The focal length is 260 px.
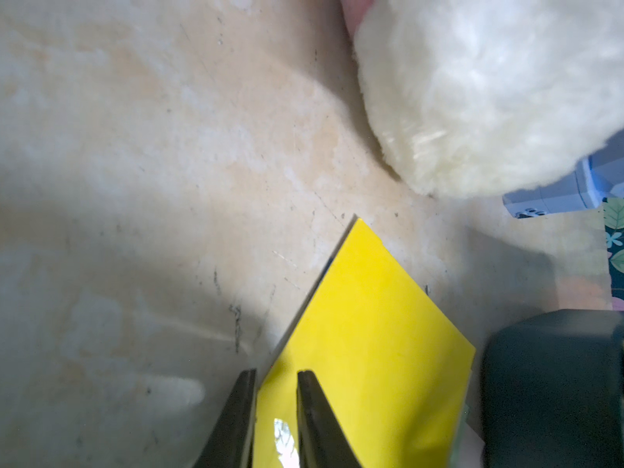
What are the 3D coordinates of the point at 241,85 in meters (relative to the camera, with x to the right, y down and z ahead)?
(-0.029, -0.057, 0.104)

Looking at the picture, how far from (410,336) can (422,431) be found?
4.4cm

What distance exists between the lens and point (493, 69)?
0.258 feet

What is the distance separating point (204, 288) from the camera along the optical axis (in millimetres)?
88

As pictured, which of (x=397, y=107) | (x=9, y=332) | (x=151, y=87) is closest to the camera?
(x=9, y=332)

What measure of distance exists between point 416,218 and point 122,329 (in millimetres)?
163

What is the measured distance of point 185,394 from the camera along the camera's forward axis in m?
0.08

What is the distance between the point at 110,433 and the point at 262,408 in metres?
0.05

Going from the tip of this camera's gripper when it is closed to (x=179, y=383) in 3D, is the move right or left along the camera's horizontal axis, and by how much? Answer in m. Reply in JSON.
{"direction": "left", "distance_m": 0.031}

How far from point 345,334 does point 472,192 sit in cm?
8.2

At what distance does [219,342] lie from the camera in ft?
0.29

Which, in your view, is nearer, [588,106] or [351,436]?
[351,436]

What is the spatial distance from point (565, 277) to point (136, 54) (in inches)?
19.15

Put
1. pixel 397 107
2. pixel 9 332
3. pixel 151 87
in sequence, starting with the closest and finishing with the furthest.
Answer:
pixel 9 332 → pixel 151 87 → pixel 397 107

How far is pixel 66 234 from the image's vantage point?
2.58 inches

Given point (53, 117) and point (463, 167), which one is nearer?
point (53, 117)

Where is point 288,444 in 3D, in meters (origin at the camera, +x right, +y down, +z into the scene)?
(-0.009, 0.072, 0.095)

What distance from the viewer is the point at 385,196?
0.16 meters

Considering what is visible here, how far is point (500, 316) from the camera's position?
24.1 centimetres

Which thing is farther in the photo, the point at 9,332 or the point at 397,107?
the point at 397,107

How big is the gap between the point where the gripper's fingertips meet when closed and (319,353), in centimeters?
2.4

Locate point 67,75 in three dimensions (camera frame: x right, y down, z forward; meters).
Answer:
(-0.072, -0.044, 0.068)

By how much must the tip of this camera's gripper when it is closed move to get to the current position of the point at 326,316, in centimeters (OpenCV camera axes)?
(1.8, -1.6, 2.4)

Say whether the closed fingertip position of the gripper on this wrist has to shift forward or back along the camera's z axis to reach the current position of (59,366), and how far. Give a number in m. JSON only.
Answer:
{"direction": "back", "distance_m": 0.032}

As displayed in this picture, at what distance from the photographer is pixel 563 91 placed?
0.273 ft

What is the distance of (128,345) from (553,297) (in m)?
0.42

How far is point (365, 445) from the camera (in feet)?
0.21
